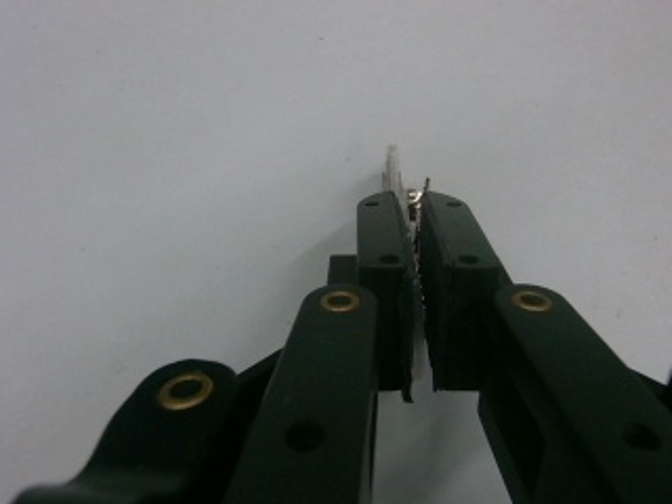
[request] What is the distance between the camera and the spot at pixel (389, 26)? Tell me briefly.
[reply] Depth: 15.0 centimetres.
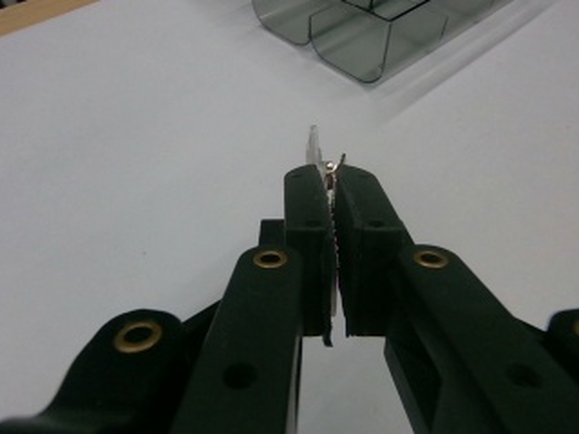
[request] What is the distance between the camera and the spot at pixel (487, 252)? Tell me briefly.
[reply] Depth: 16.8 centimetres.
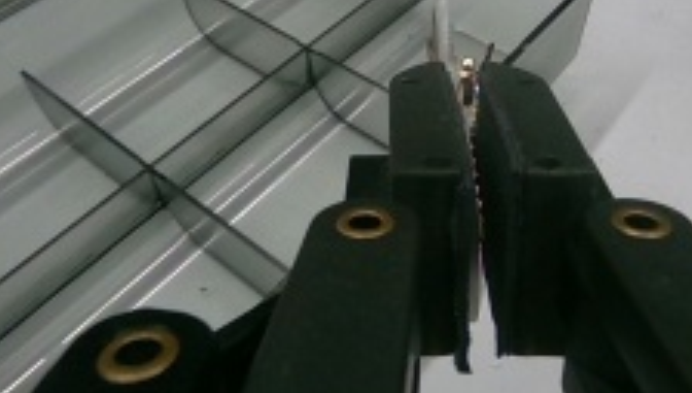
[request] What is the distance between the camera and the spot at pixel (403, 264)? Tell me briefly.
[reply] Depth: 6.9 centimetres.
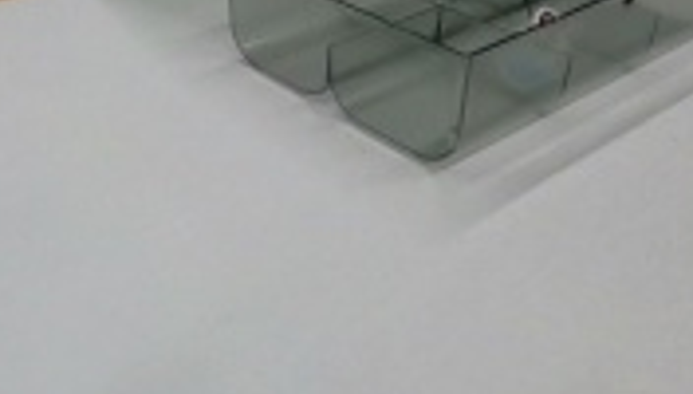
[request] What is the distance between the camera and the spot at pixel (269, 187)? Tell me briefly.
[reply] Depth: 28.2 centimetres.
